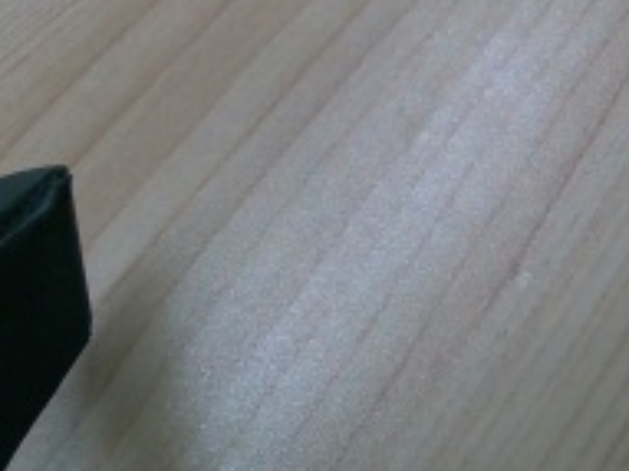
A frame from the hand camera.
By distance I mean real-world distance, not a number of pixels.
Pixel (245, 44) and pixel (307, 8) are 13 mm apart.
Looking through the camera, pixel (133, 1) is about 129 mm away.
The camera sees pixel (83, 367) at a depth of 106 mm.
In camera coordinates, pixel (245, 44) has a depth of 123 mm.
In the real scene, pixel (90, 166) and pixel (133, 1) are separated by 33 mm, point to point.
From the lens, pixel (307, 8) is about 124 mm away.
Pixel (380, 238) sits 107 mm from the camera.
The depth of pixel (90, 166) exceeds that of pixel (27, 311) by 37 mm.
